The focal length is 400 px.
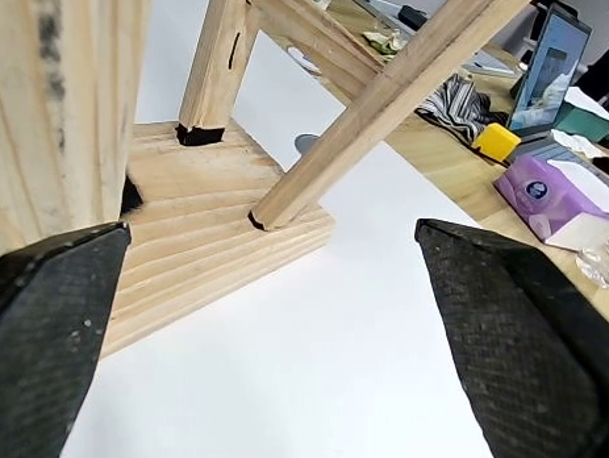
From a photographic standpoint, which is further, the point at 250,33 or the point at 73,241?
the point at 250,33

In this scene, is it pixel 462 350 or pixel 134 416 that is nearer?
pixel 462 350

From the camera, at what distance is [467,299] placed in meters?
0.082

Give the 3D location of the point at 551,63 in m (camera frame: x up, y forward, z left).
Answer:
(0.310, 0.787, -0.460)

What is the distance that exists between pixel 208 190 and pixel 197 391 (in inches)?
4.94

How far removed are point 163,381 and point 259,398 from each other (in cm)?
4.9

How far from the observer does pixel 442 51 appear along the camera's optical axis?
0.173 meters

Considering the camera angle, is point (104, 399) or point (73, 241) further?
point (104, 399)

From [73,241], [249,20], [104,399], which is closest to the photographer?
[73,241]

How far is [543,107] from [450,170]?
403 mm

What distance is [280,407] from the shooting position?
0.680ft

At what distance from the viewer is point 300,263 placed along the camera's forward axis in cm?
29.2

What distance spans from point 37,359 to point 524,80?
32.11 inches

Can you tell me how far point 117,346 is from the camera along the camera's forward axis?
186mm

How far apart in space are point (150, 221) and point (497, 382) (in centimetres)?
19.3

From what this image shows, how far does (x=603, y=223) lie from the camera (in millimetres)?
511

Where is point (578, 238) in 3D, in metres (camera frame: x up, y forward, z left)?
(-0.012, 0.530, -0.336)

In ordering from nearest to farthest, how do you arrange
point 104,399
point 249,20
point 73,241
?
point 73,241, point 104,399, point 249,20

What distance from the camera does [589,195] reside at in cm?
53.4

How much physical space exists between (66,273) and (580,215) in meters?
0.572

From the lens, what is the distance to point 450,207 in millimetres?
467

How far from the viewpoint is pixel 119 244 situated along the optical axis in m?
0.091

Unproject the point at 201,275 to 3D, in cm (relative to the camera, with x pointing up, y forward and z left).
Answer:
(-2.5, 21.4, 5.6)
